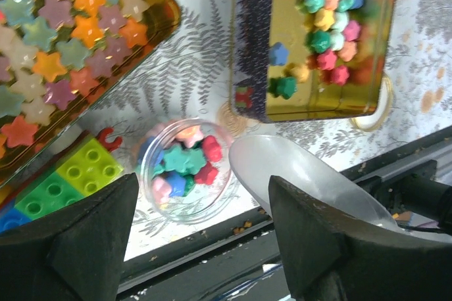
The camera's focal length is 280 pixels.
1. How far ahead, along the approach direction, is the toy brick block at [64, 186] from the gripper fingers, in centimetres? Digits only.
1.6
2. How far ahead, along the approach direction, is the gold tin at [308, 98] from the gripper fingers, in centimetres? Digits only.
17.8
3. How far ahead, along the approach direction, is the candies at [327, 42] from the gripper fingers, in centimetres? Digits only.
20.6
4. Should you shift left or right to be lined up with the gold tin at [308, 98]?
right
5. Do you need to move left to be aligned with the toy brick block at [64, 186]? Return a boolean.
True
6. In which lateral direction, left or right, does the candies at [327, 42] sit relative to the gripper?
right
